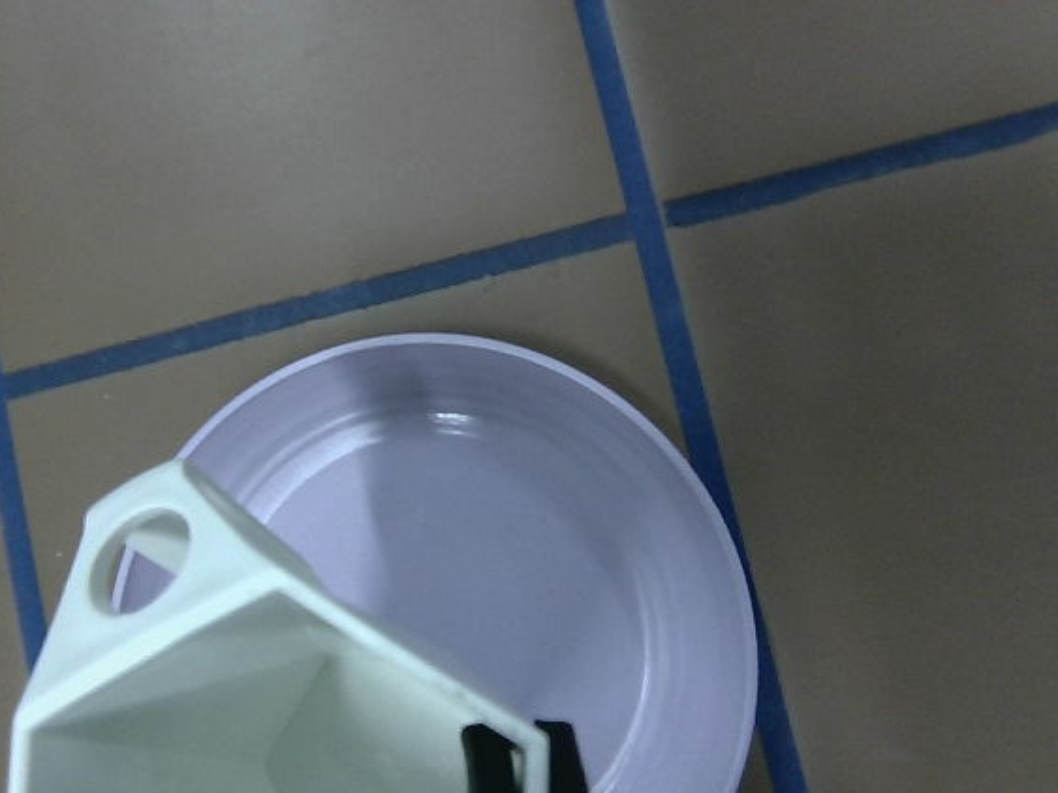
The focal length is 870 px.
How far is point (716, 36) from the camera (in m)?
0.289
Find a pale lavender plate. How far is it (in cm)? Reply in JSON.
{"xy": [476, 493], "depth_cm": 28.5}
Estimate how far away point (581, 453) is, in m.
0.275
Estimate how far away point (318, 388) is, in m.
0.282
